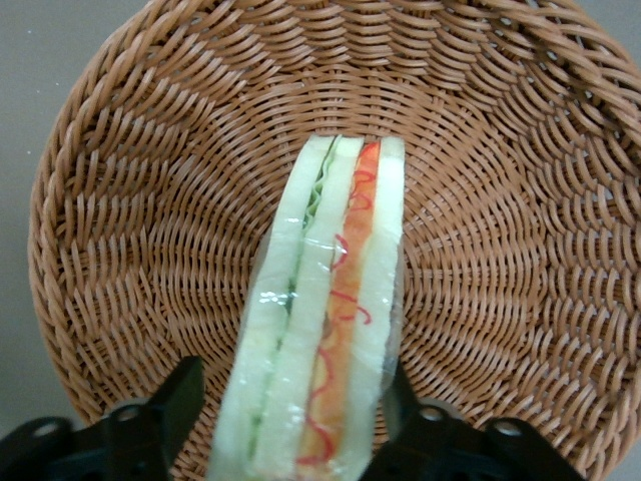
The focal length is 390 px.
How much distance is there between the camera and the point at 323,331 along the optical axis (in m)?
0.127

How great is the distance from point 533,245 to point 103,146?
0.712 feet

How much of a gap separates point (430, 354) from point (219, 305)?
0.403 ft

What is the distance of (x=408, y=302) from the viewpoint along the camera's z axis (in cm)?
21.3

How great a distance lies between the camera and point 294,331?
12.6 cm

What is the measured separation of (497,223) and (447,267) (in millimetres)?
34

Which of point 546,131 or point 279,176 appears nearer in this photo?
point 546,131

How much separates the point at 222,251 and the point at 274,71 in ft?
0.323

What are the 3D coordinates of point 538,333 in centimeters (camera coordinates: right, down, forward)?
(11.6, 4.7, 20.9)

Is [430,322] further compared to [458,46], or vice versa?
[430,322]

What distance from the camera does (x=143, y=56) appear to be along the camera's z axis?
162 millimetres

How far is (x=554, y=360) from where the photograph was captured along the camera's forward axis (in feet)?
0.654

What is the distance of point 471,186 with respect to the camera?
0.198m

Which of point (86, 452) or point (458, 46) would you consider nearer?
point (86, 452)

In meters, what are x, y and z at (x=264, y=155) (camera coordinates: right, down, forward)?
(-0.031, -0.047, 0.204)

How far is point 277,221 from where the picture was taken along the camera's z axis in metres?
0.146

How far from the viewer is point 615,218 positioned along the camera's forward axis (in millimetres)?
169
